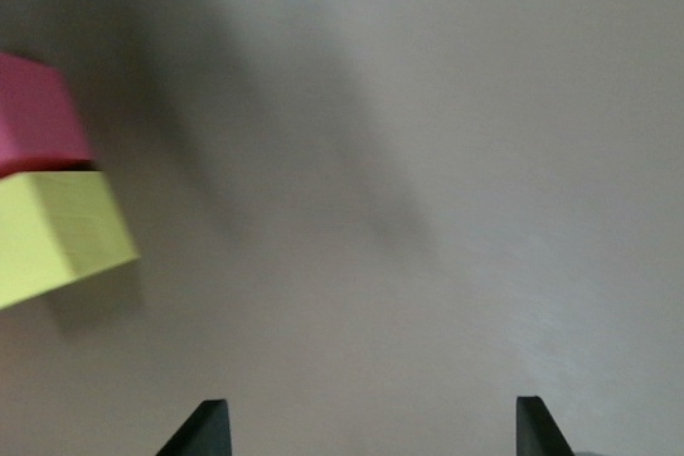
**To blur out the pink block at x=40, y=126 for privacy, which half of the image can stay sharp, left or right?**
right

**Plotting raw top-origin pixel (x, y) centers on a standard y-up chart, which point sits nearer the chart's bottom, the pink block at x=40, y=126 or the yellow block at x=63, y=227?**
the pink block

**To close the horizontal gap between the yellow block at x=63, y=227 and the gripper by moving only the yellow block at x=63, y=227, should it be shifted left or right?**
right

